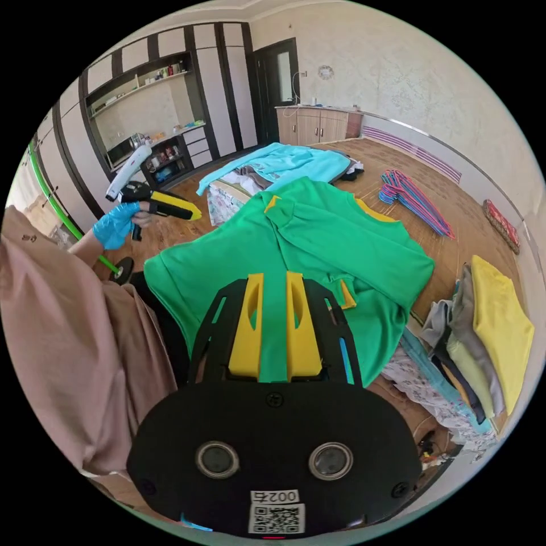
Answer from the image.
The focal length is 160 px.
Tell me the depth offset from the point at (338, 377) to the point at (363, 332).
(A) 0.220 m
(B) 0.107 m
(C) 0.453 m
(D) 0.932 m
(A) 0.220 m
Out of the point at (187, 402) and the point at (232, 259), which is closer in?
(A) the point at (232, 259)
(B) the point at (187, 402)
(B) the point at (187, 402)
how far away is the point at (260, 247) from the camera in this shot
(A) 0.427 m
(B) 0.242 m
(A) 0.427 m
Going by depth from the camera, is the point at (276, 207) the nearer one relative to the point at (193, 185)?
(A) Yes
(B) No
(A) Yes
